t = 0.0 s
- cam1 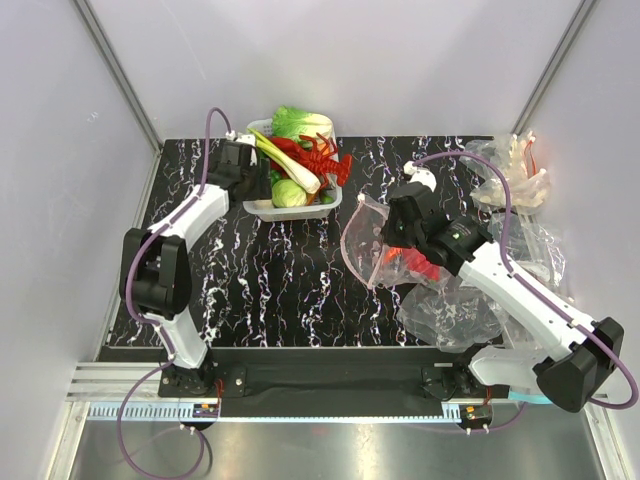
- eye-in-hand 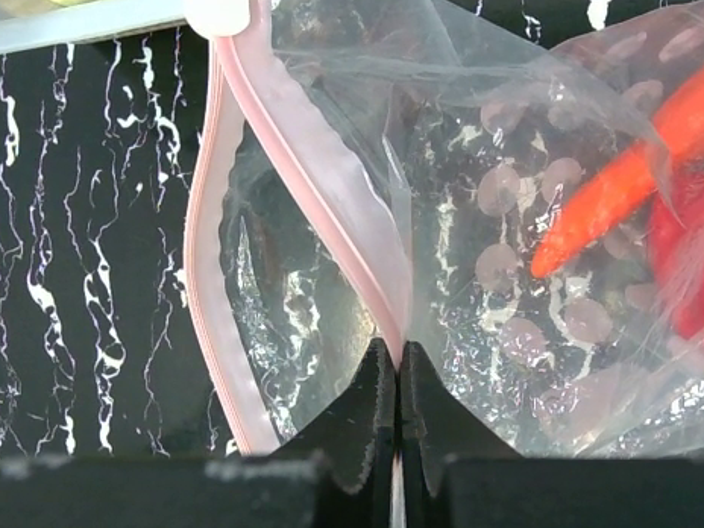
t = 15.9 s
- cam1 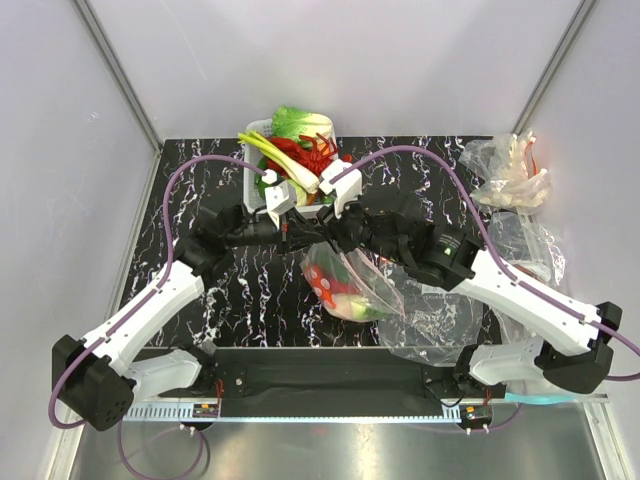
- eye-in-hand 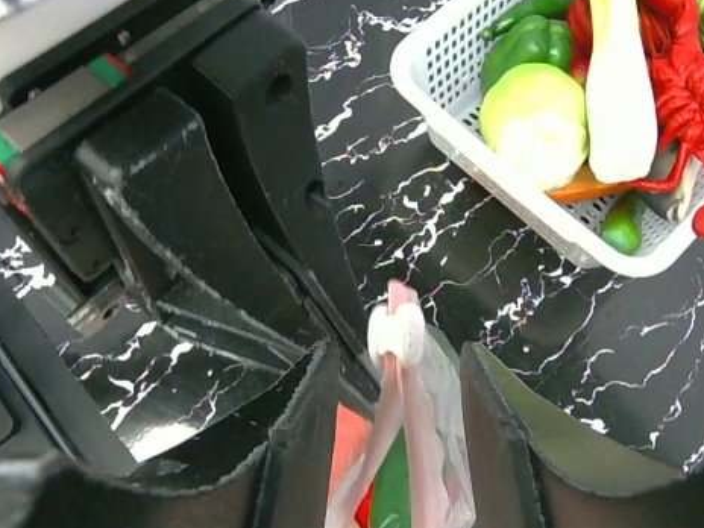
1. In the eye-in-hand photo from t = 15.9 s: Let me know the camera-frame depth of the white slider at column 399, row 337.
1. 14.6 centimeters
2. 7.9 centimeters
1. 14.6 centimeters
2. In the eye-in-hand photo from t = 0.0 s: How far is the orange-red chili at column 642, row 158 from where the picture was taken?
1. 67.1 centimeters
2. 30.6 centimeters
2. 30.6 centimeters
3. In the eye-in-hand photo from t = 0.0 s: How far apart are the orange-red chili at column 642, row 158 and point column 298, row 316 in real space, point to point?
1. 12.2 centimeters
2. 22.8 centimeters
2. 22.8 centimeters
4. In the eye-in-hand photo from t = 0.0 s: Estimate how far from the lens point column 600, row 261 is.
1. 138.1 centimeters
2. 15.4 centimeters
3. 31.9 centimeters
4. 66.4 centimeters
3. 31.9 centimeters
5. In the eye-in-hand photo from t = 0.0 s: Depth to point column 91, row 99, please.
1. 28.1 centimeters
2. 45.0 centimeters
2. 45.0 centimeters
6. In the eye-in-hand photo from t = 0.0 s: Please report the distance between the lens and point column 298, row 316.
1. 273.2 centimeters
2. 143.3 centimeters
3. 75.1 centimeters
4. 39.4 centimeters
4. 39.4 centimeters
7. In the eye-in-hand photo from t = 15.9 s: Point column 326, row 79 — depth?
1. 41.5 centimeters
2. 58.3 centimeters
2. 58.3 centimeters
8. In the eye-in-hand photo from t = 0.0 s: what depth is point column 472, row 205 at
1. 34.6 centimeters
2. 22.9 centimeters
1. 34.6 centimeters
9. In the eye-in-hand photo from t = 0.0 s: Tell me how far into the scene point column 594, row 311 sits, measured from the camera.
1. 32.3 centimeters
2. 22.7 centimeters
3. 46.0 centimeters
1. 32.3 centimeters
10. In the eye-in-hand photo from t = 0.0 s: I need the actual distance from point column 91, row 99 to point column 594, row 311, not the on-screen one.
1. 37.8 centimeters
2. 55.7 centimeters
1. 37.8 centimeters
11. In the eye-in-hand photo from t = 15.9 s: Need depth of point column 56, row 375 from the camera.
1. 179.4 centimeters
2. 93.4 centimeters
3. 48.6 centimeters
3. 48.6 centimeters
